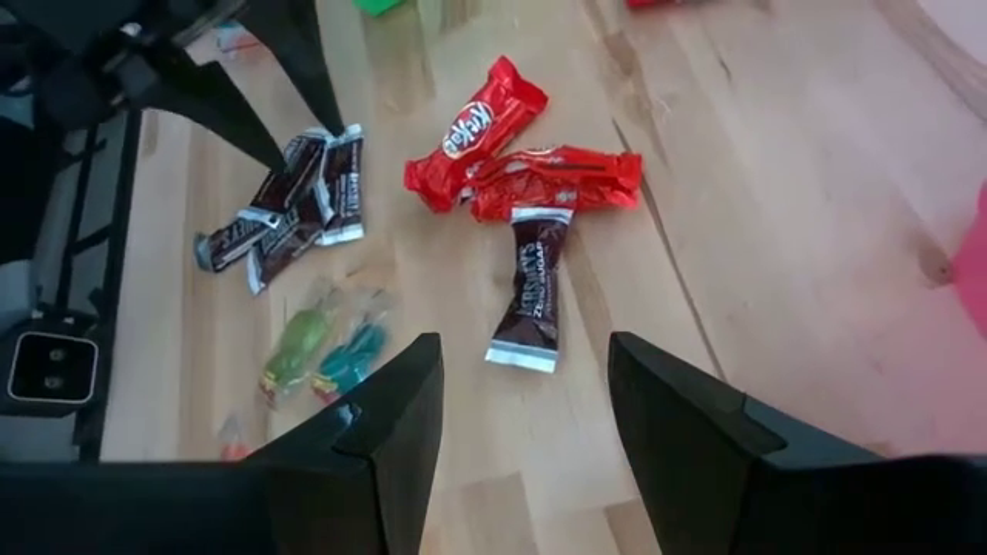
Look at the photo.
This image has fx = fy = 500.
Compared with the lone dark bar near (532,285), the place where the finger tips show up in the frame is lower.
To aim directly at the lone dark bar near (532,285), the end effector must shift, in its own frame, down.
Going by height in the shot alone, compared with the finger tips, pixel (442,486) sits lower.
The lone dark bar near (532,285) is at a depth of 22.2 cm.
